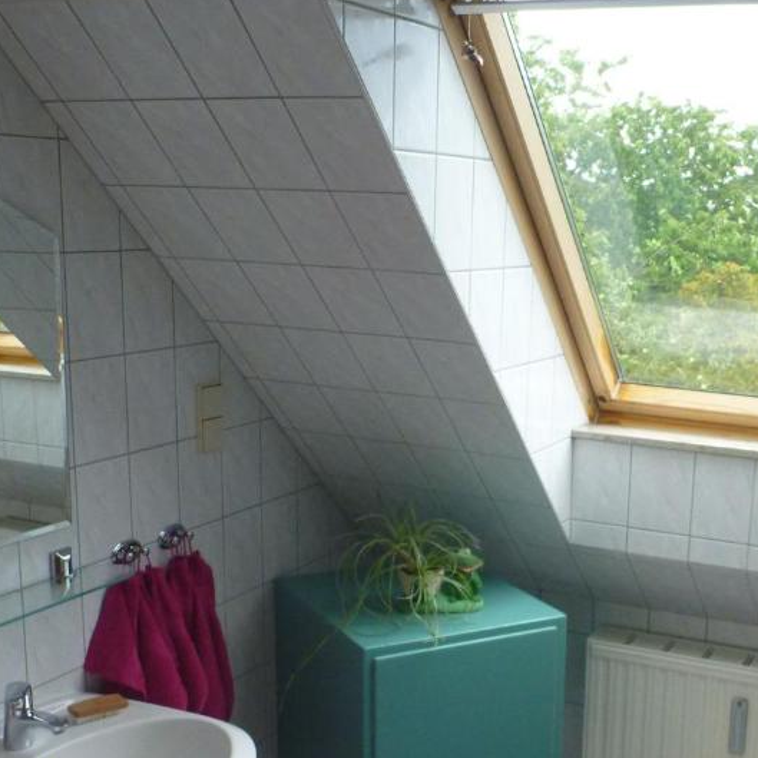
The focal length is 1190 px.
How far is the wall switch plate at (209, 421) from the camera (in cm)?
256.4
